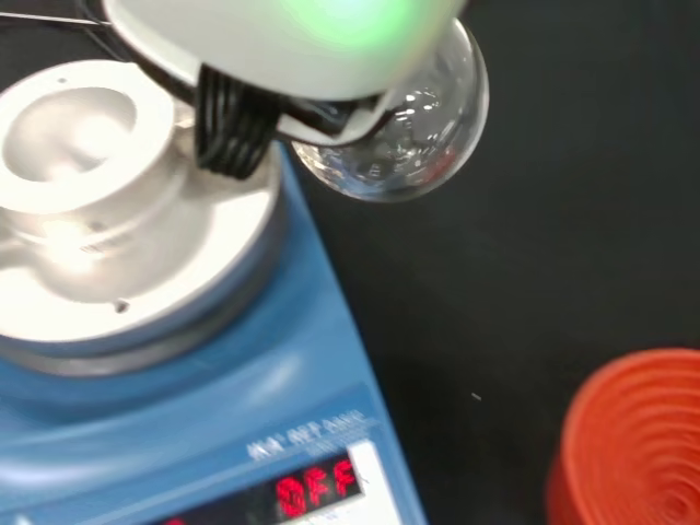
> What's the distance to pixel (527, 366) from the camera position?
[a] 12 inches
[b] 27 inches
[a] 12 inches
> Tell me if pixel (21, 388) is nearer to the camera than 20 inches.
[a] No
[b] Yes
[b] Yes
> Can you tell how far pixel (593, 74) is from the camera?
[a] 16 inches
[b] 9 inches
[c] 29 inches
[a] 16 inches
